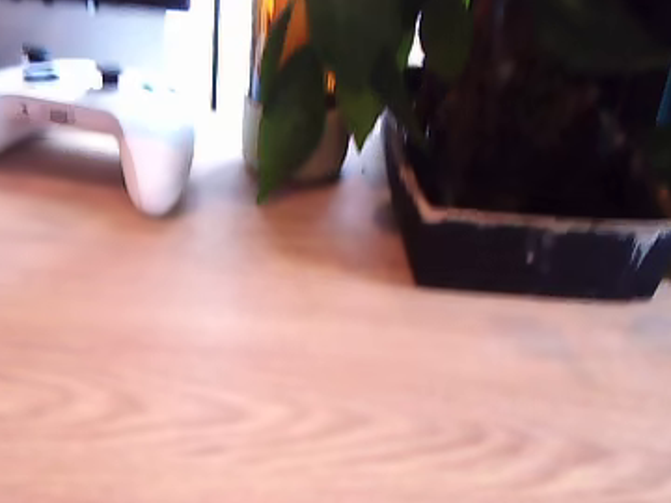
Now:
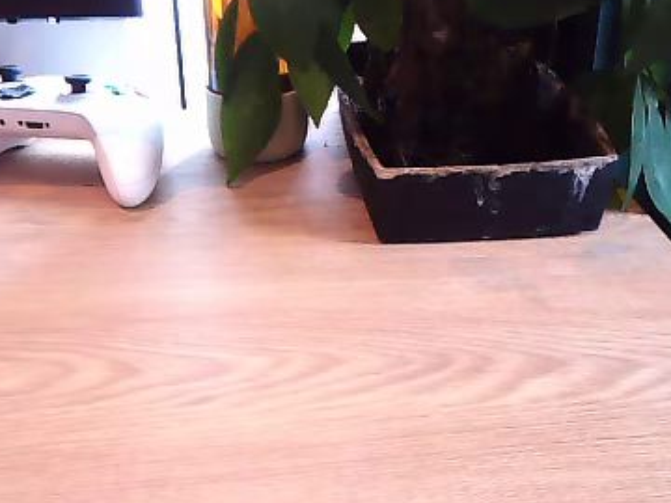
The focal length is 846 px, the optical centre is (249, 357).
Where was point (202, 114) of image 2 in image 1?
[237, 123]
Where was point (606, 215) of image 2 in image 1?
[661, 285]
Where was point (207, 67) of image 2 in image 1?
[249, 73]
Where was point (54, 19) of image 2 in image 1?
[93, 2]
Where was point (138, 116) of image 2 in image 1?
[170, 117]
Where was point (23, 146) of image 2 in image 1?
[44, 136]
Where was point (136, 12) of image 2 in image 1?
[182, 5]
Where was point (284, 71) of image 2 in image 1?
[331, 88]
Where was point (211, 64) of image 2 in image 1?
[254, 70]
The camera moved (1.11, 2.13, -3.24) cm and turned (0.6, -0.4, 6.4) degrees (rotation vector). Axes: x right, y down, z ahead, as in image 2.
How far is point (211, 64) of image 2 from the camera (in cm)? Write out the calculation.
Same point in image 1: (254, 70)
Lens distortion: small
With the camera's turn undone = (254, 70) rotated by (-0.6, 0.4, -6.4) degrees = (228, 81)
Shift in x = 228 - 211 = 17 px
Pixels from centre = 228 - 249 = -21 px
Depth = (focal length * move right - pixels from centre * move ahead) / shift = (846 * 1.11 - (-21) * (-3.24)) / 17 = (939.06 - 68.04) / 17 = 871.02 / 17 = 51.2 cm
